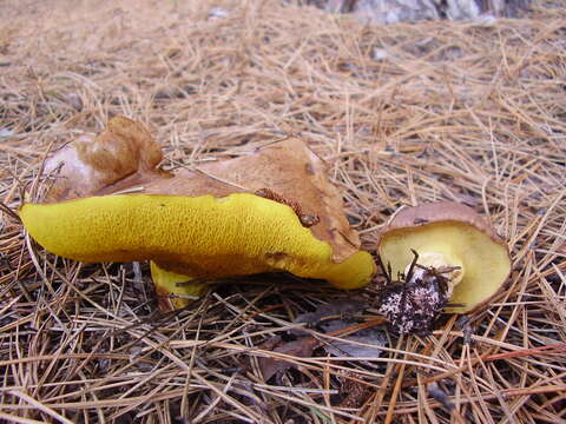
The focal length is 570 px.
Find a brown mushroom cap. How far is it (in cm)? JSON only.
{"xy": [452, 245], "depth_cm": 23.3}
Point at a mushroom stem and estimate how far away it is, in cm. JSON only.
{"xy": [439, 266], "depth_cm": 22.9}
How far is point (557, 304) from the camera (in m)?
0.233
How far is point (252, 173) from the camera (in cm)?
23.3
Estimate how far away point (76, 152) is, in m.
0.225
